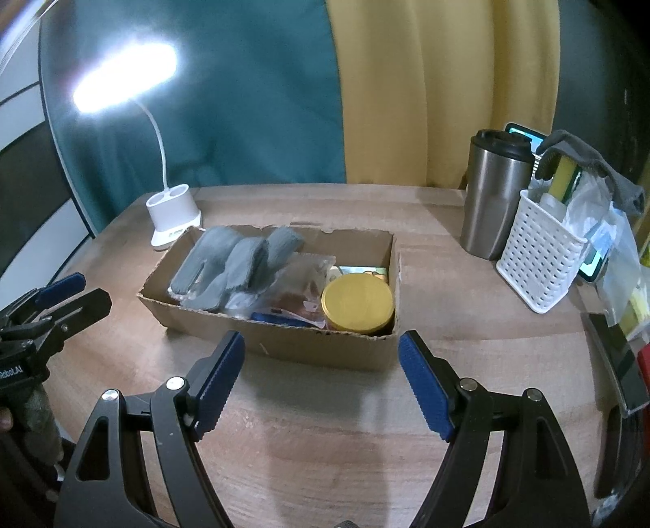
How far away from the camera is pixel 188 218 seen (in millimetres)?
406

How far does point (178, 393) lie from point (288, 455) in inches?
5.77

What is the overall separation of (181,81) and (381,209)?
486 millimetres

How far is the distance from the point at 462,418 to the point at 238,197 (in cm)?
52.5

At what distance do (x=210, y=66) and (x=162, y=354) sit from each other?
1.607ft

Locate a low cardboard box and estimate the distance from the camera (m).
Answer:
(317,349), 0.188 m

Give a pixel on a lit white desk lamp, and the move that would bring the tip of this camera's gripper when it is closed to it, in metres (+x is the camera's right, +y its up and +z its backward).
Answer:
(173,217), offset (-0.273, 0.122, -0.258)

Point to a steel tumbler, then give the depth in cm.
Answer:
[494, 199], 23.9 cm

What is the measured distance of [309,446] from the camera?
0.530ft

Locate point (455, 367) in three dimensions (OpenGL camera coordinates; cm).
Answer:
(12.4, -9.6, -19.7)

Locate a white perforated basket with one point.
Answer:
(540, 260)

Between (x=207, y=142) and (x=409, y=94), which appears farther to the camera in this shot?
(x=207, y=142)

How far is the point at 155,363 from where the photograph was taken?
21.9cm

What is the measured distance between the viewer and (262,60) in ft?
1.044

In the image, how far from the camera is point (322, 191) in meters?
0.477

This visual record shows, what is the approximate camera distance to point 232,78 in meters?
0.345

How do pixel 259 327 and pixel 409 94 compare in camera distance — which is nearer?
pixel 259 327

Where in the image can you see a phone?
(618, 362)

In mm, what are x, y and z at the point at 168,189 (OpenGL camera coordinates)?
(-287, 139, -384)

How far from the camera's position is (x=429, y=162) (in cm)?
42.5

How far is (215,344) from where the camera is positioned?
23.7 cm

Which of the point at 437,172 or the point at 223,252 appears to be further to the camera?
the point at 437,172

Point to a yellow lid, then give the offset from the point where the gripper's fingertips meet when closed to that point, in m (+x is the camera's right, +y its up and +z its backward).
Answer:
(358,303), offset (0.025, 0.008, -0.057)
